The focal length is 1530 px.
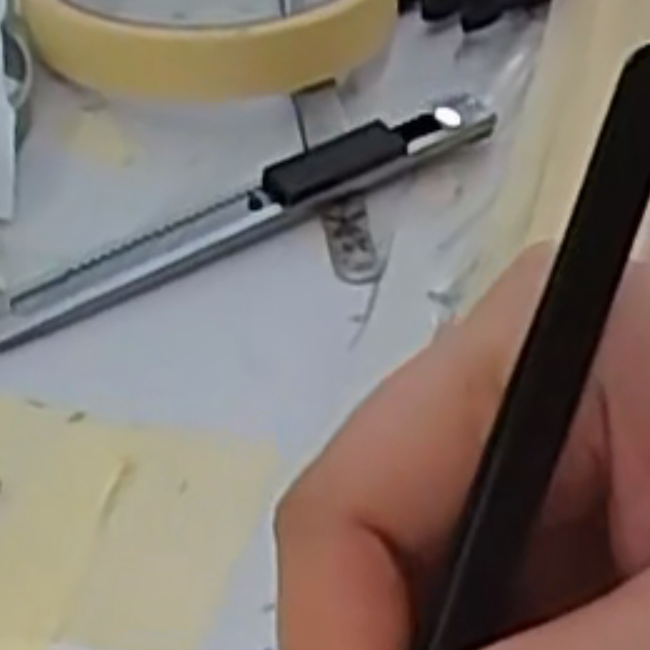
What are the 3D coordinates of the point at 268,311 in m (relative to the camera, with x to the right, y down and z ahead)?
(-0.011, -0.003, 0.302)

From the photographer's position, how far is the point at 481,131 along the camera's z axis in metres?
0.346

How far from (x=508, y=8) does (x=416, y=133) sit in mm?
62

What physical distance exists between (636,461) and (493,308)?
2.6 cm

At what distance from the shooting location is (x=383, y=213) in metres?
0.325

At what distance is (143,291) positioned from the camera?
300 mm

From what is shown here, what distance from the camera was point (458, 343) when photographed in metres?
0.188

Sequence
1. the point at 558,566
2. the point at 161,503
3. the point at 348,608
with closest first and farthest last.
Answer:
1. the point at 348,608
2. the point at 558,566
3. the point at 161,503

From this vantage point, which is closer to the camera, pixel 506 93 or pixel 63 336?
pixel 63 336

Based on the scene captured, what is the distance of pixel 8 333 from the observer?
0.944ft

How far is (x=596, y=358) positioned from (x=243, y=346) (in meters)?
0.118

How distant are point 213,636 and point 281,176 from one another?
114 mm

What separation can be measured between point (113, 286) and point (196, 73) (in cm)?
6.8

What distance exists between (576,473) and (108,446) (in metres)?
0.106

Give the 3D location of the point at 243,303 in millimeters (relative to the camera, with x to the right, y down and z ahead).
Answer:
(-16, -4, 301)

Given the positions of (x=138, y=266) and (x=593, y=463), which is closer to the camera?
(x=593, y=463)

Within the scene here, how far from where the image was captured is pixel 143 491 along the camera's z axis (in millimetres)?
262

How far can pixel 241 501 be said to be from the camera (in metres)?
0.262

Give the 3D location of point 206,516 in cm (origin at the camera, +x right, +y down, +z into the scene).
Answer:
(-2.0, 3.3, 26.0)

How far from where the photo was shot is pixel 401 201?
329 mm

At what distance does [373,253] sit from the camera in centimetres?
31.6

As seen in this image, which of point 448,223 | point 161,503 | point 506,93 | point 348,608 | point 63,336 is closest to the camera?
point 348,608

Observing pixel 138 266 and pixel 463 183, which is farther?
pixel 463 183
